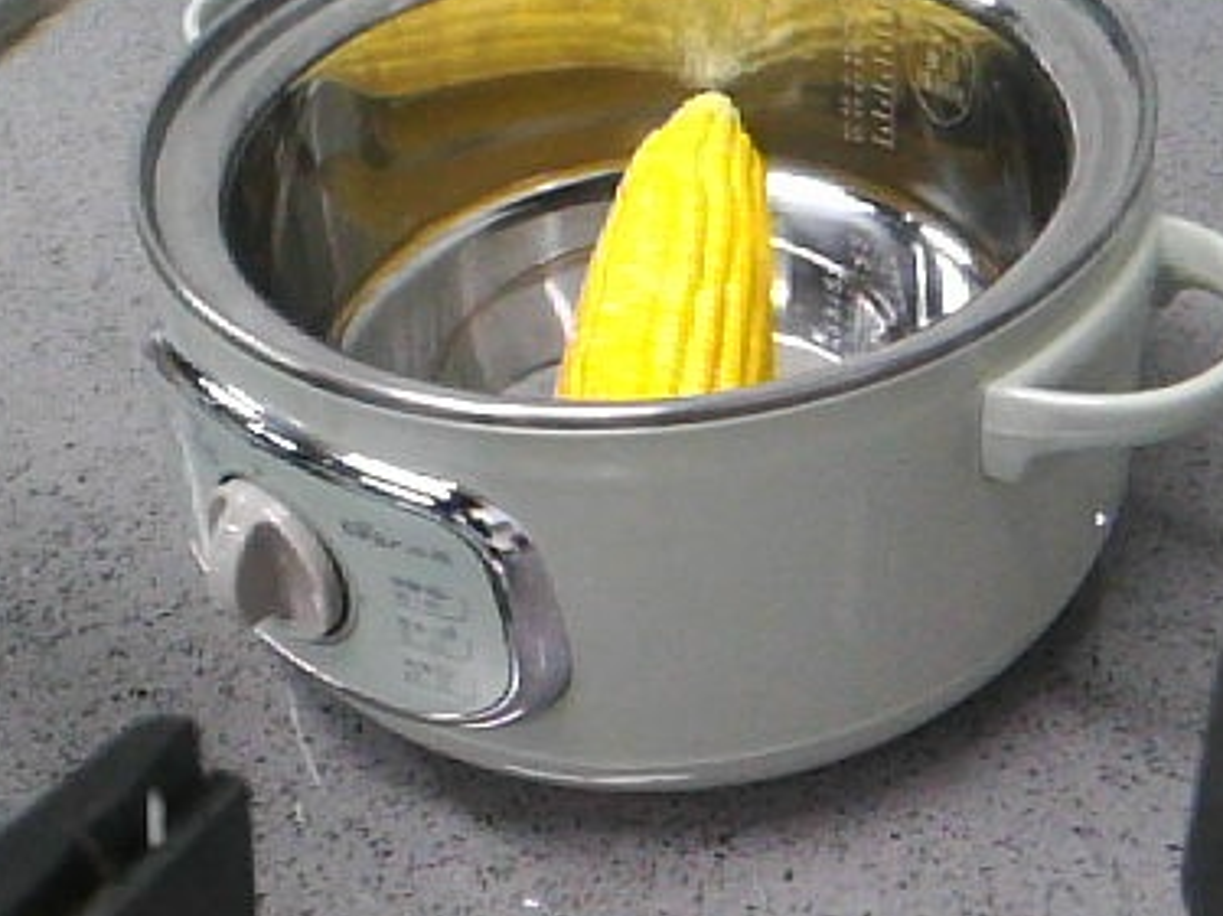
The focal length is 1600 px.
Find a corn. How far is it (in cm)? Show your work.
Position in the image: (676, 321)
Edges: (598, 246), (768, 246)
Size in pixels = 768 - 598 = 170 px
True size ≈ 4.4 cm
Depth = focal length * true size / size in pixels = 1600 * 4.4 / 170 = 41.4 cm
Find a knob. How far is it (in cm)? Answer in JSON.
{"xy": [272, 575], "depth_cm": 34.0}
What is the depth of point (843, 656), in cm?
34.0
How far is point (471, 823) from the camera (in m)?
0.39
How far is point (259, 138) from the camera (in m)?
0.40
